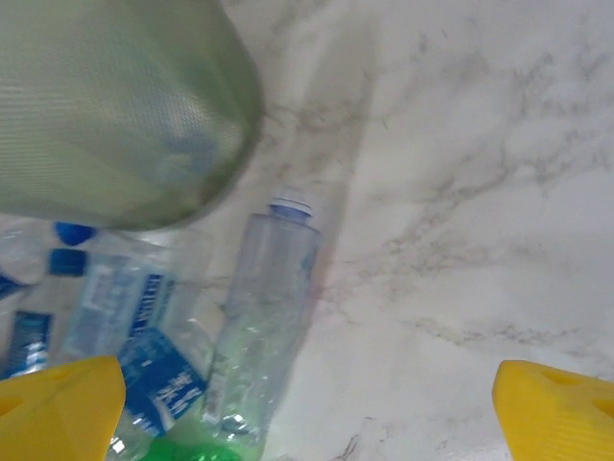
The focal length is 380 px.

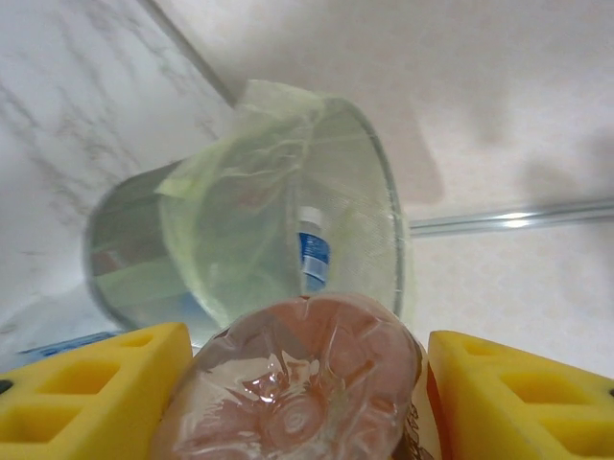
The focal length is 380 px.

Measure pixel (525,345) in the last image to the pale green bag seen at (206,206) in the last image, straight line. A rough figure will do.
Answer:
Approximately 72 centimeters.
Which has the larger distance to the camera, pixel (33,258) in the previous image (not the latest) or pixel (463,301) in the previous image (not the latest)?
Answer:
Pixel (33,258) in the previous image (not the latest).
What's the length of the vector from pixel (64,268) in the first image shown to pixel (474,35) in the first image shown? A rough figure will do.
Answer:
Approximately 39 centimeters.
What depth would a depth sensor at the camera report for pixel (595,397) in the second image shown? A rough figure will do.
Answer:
Approximately 6 centimeters.
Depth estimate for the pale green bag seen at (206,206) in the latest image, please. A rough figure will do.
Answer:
Approximately 29 centimeters.
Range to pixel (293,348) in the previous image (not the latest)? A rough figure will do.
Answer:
Approximately 29 centimeters.
